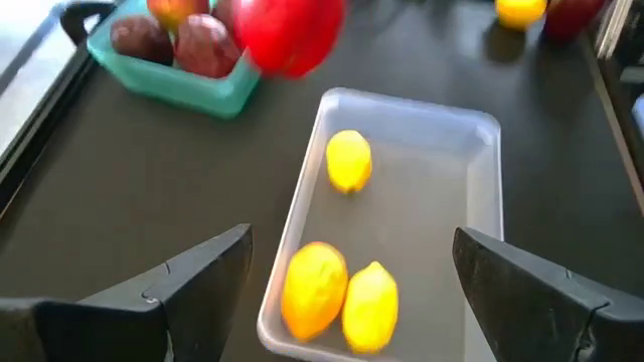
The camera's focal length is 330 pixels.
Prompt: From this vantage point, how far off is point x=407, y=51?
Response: 46.7 cm

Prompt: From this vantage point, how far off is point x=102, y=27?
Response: 38.9 cm

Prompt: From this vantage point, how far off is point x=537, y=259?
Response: 7.9 cm

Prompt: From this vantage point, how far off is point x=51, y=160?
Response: 37.2 cm

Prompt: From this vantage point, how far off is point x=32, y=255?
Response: 32.0 cm

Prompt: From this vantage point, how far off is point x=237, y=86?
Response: 37.7 cm

